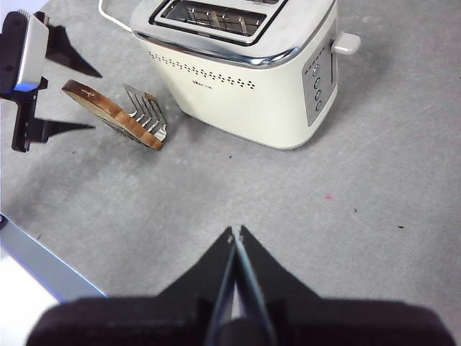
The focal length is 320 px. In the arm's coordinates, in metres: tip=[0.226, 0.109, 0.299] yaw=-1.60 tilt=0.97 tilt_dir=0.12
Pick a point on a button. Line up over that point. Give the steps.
Button: pixel (315, 70)
Spot straight below the gripper: (289, 340)
Error right in the picture: about 0.059 m
Error up in the picture: about 0.258 m
Picture right, in the arm's axes = (cos(yaw), sin(yaw)) = (cos(-1.60), sin(-1.60)) = (-0.029, -1.000)
Picture up, in the arm's axes = (-sin(yaw), cos(yaw)) = (1.000, -0.029)
Move = error right * picture right + error up * picture up = 0.059 * (-0.029, -1.000) + 0.258 * (1.000, -0.029) = (0.256, -0.066) m
Goal = tip + move = (0.226, 0.109) + (0.256, -0.066) = (0.482, 0.043) m
Distance to move = sqrt(0.256^2 + (-0.066)^2) = 0.264 m
Lined up already (within 0.02 m)? 0.264 >= 0.02, so no
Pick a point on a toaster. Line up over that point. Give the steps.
Toaster: pixel (248, 66)
Spot straight below the gripper: (289, 340)
Error right in the picture: about -0.011 m
Error up in the picture: about 0.231 m
Picture right, in the arm's axes = (cos(yaw), sin(yaw)) = (cos(-1.60), sin(-1.60)) = (-0.029, -1.000)
Picture up, in the arm's axes = (-sin(yaw), cos(yaw)) = (1.000, -0.029)
Move = error right * picture right + error up * picture up = -0.011 * (-0.029, -1.000) + 0.231 * (1.000, -0.029) = (0.231, 0.004) m
Goal = tip + move = (0.226, 0.109) + (0.231, 0.004) = (0.457, 0.113) m
Distance to move = sqrt(0.231^2 + 0.004^2) = 0.231 m
Lined up already (within 0.02 m)? 0.231 >= 0.02, so no
